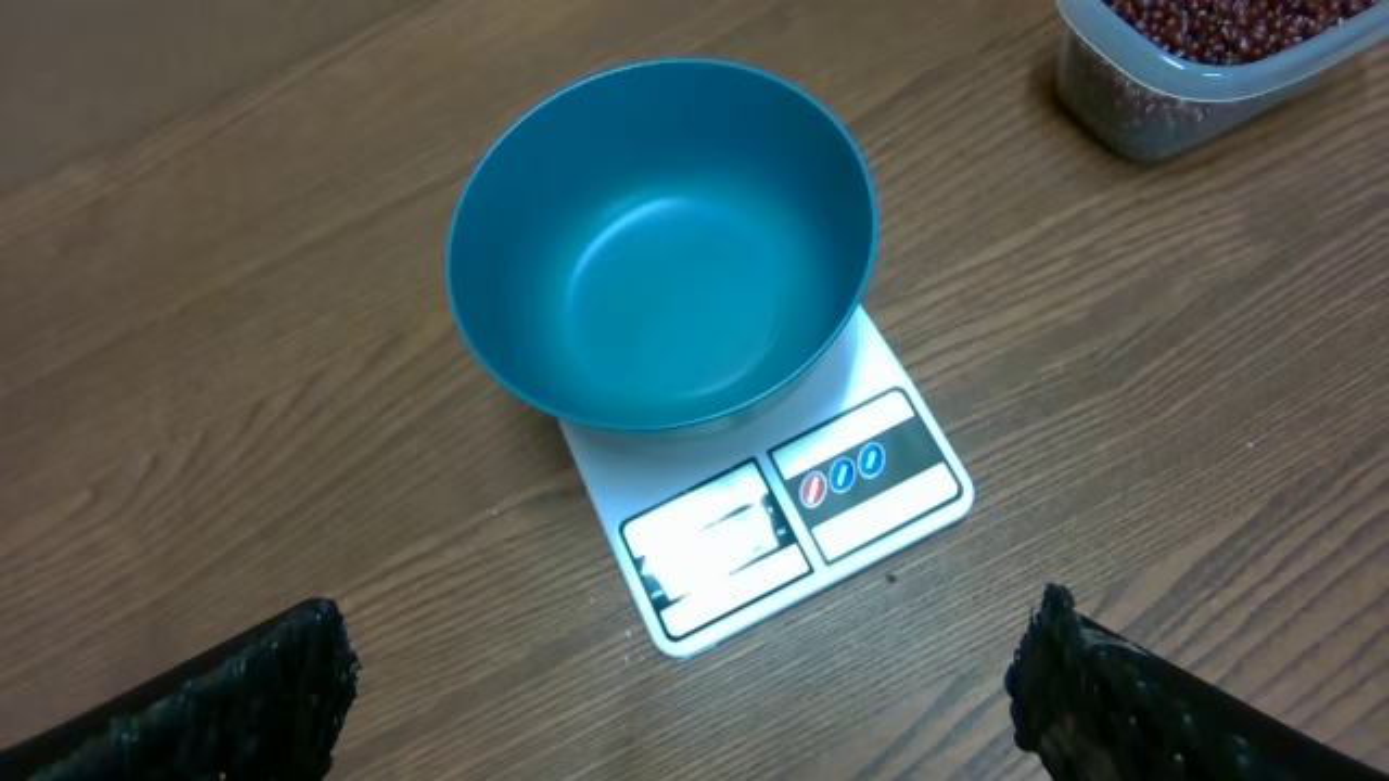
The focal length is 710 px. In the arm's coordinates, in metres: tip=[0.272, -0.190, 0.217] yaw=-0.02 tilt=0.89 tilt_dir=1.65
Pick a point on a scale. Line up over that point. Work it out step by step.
Scale: at (760, 502)
Spot straight below the gripper: (754, 689)
Offset right in the image ≈ 0.004 m
Offset up in the image ≈ 0.076 m
Image right, in the arm's axes = (cos(yaw), sin(yaw)) = (cos(-0.02), sin(-0.02)) = (1.000, -0.020)
Image up, in the arm's axes = (-sin(yaw), cos(yaw)) = (0.020, 1.000)
Move = offset right × image right + offset up × image up = 0.004 × (1.000, -0.020) + 0.076 × (0.020, 1.000) = (0.006, 0.076) m
Target = tip + move = (0.272, -0.190) + (0.006, 0.076) = (0.278, -0.114) m
Distance to move = √(0.006² + 0.076²) = 0.076 m
Lined up to begin with (within 0.02 m)? 0.076 ≥ 0.02, so no
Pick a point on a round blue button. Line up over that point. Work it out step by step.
Round blue button: at (871, 456)
Spot straight below the gripper: (754, 689)
Offset right in the image ≈ 0.054 m
Offset up in the image ≈ 0.095 m
Image right, in the arm's axes = (cos(yaw), sin(yaw)) = (cos(-0.02), sin(-0.02)) = (1.000, -0.020)
Image up, in the arm's axes = (-sin(yaw), cos(yaw)) = (0.020, 1.000)
Move = offset right × image right + offset up × image up = 0.054 × (1.000, -0.020) + 0.095 × (0.020, 1.000) = (0.056, 0.094) m
Target = tip + move = (0.272, -0.190) + (0.056, 0.094) = (0.328, -0.096) m
Distance to move = √(0.056² + 0.094²) = 0.109 m
Lined up to begin with (within 0.02 m)? 0.109 ≥ 0.02, so no
